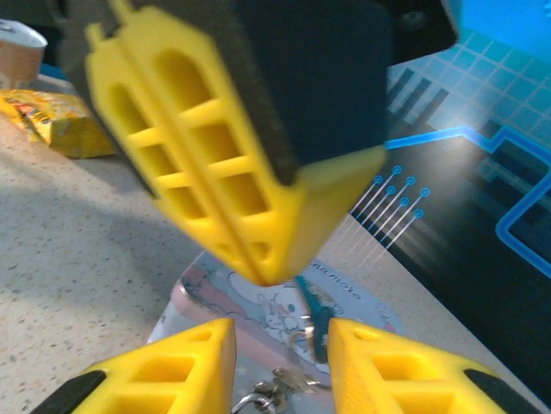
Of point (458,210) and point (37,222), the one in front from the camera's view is point (37,222).
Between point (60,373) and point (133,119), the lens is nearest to point (133,119).
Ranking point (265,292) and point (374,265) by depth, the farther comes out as point (374,265).
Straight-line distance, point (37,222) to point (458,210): 24.9 inches.
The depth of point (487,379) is 2.4 inches.
